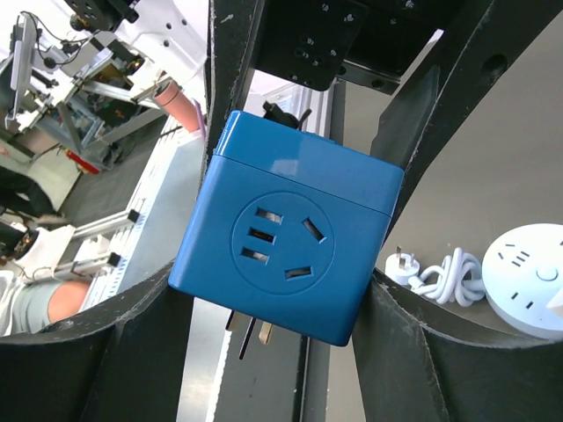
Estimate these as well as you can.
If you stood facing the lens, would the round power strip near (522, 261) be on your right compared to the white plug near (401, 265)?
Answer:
No
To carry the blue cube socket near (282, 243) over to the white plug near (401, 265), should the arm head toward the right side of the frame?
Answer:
Yes
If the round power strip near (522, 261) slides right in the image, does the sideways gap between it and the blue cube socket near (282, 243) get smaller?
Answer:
No
